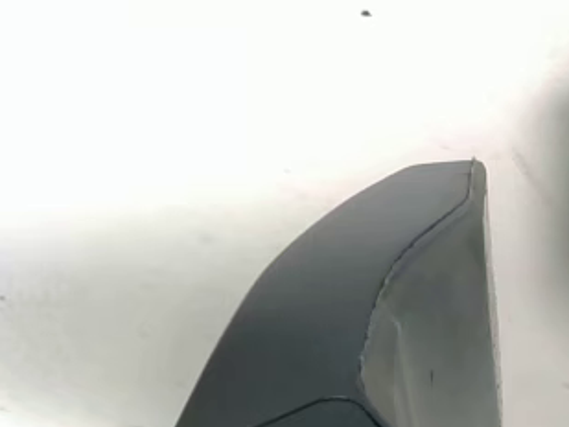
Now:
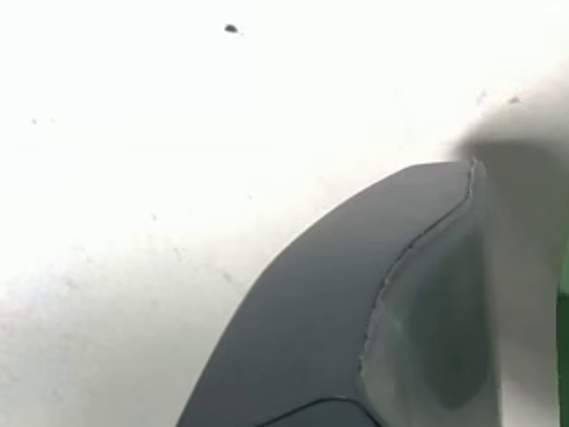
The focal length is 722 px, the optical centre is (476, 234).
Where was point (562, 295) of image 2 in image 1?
out of view
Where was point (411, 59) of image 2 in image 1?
[501, 28]
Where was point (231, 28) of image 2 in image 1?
[363, 12]
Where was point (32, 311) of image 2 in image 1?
[167, 268]
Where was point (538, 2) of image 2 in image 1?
out of view
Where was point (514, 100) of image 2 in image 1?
out of view
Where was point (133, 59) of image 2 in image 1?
[285, 43]
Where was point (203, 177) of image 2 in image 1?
[331, 134]
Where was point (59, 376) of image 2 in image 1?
[183, 326]
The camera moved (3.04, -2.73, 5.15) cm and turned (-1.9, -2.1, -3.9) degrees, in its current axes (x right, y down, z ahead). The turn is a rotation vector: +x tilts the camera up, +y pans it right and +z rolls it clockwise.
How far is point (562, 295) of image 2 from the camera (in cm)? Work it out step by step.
Match in image 1: out of view, so can't triangulate
Estimated depth: about 11.3 cm
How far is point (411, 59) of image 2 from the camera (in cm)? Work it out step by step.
Match in image 1: (501, 28)
Lens distortion: small
With the camera's turn undone = (501, 28) rotated by (1.9, 2.1, 3.9) degrees = (543, 4)
Parallax in x = 543 - 411 = 132 px
Pixels from centre = 543 - 476 = 67 px
Depth = (focal length * move right - pixels from centre * move ahead) / parallax = (722 * 3.04 - 67 * 5.15) / 132 = (2194.88 - 345.05) / 132 = 1849.83 / 132 = 14.0 cm
